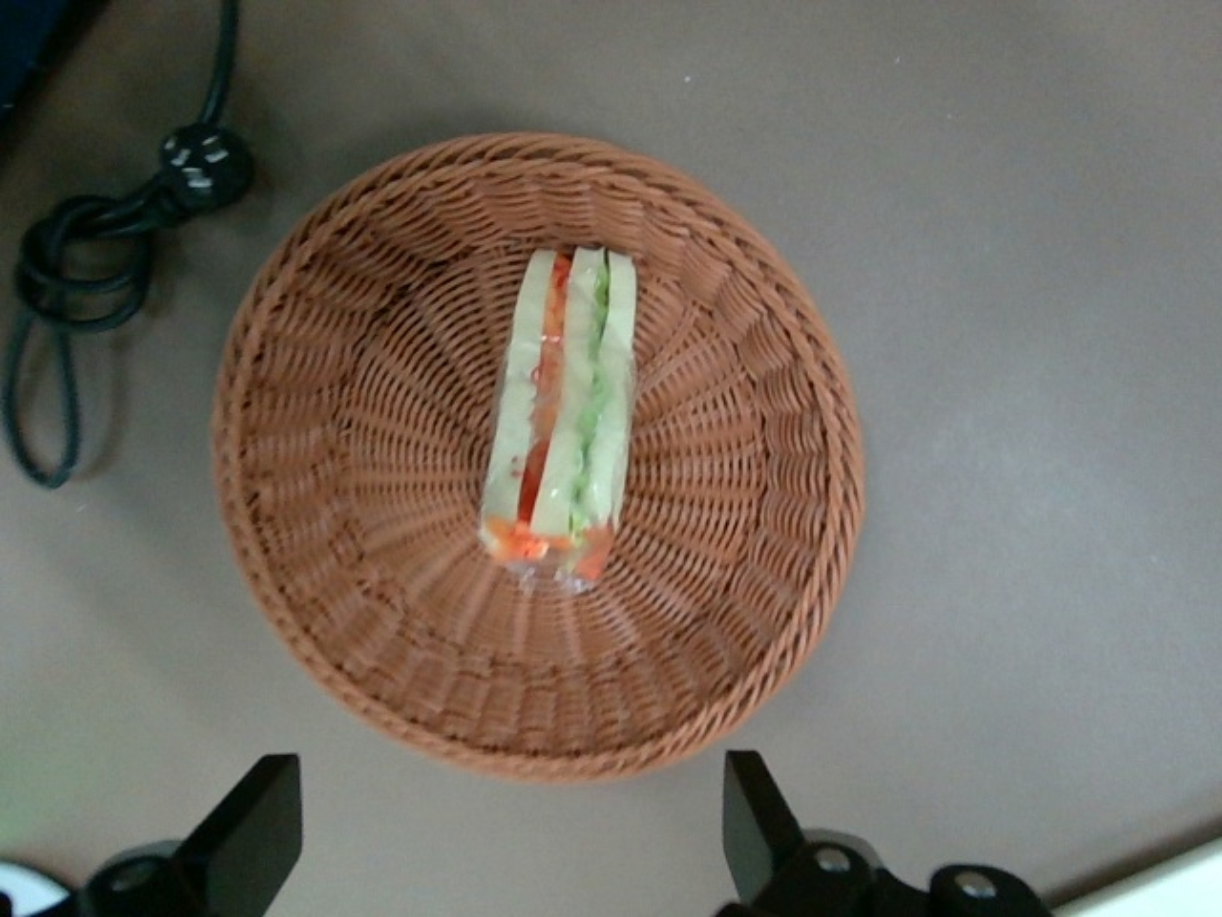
Measure the width of the round reddish-brown woven basket at (371, 329) from the image. [millimeters] ~290mm
